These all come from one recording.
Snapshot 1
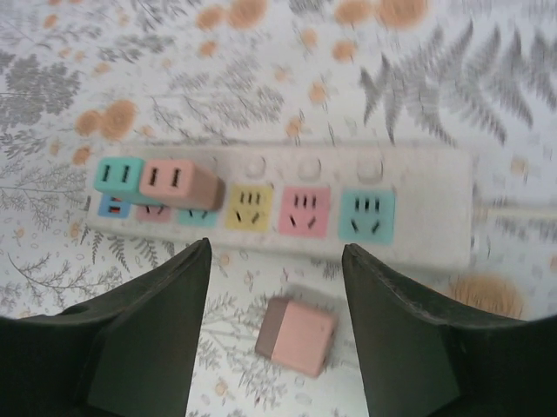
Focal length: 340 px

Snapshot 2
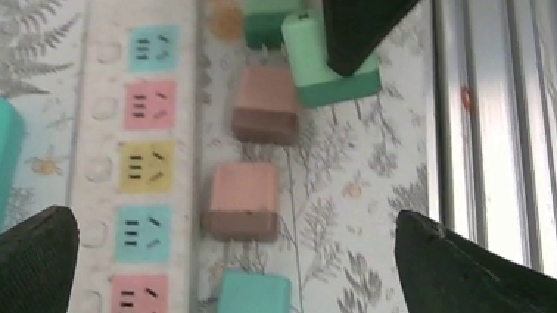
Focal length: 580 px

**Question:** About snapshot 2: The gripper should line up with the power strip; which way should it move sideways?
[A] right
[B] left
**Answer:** [B]

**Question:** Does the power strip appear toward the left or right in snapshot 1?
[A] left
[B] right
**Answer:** [B]

